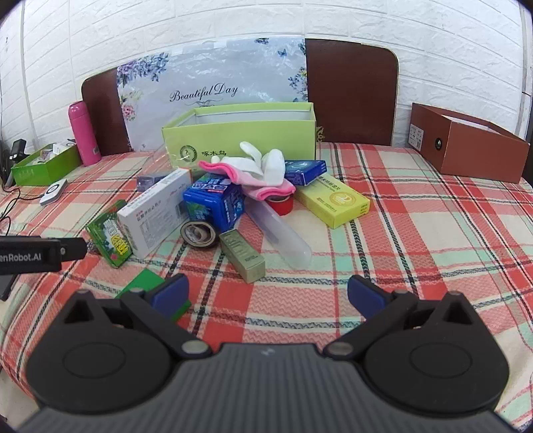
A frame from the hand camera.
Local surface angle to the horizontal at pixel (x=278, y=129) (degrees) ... 90
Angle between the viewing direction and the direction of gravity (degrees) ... 53
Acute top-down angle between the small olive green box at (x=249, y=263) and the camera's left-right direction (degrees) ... 56
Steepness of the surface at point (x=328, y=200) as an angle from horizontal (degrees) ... 2
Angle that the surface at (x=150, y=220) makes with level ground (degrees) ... 88
